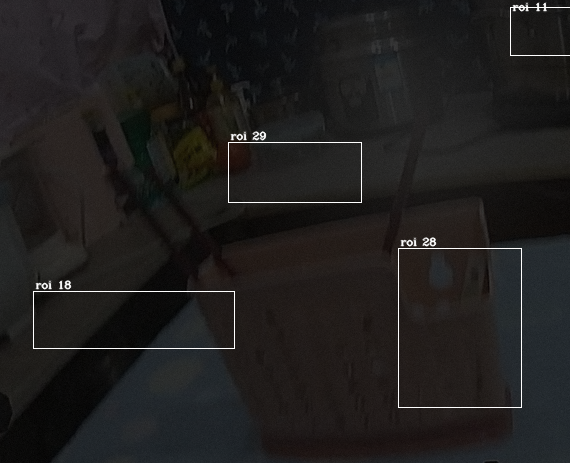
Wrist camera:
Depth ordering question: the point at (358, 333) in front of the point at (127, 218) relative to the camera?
Yes.
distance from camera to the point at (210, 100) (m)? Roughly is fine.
1.3
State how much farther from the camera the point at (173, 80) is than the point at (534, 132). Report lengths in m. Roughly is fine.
0.6
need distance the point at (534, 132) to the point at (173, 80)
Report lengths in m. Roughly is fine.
1.0
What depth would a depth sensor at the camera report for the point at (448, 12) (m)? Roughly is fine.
1.2
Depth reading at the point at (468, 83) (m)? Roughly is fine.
1.3
